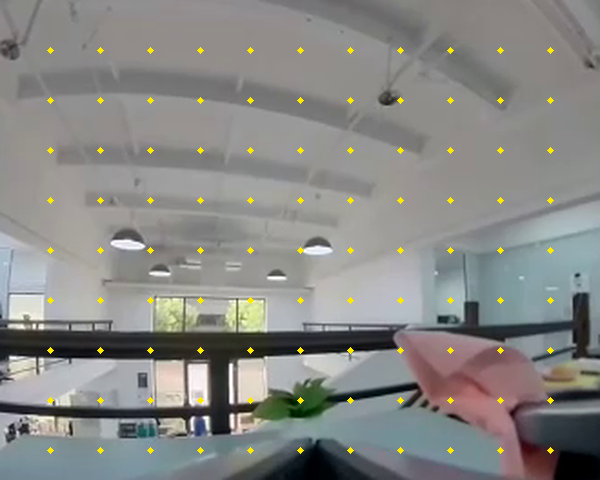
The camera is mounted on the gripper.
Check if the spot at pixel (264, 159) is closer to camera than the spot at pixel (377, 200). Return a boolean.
true
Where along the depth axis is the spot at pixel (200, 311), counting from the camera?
Estimated at 6.43 m.
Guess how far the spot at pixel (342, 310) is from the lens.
Roughly 6.33 m from the viewpoint.
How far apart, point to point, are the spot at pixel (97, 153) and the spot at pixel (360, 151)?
Somewhere around 4.55 m.
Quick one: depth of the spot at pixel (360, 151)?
Around 4.76 m.
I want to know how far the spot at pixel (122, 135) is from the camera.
The depth is 4.09 m.
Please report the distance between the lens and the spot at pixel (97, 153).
4.27 m, roughly.
